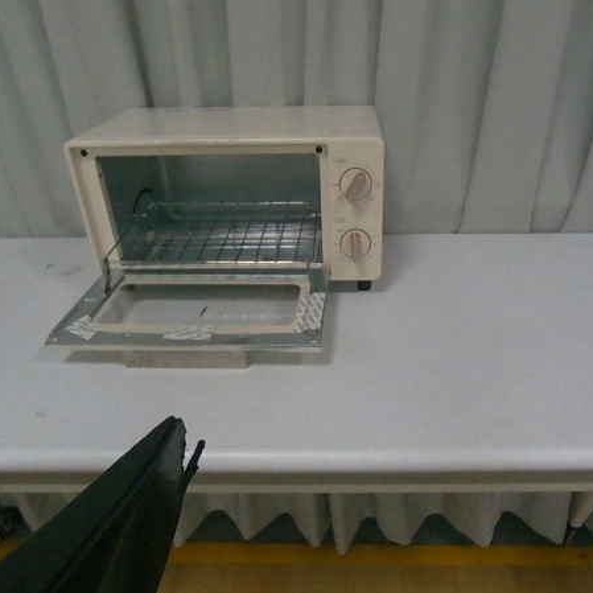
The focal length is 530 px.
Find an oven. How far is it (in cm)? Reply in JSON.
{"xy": [223, 215], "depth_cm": 76.4}
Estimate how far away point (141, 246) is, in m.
0.715
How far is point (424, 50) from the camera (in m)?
0.658
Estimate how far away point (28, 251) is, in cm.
82.2
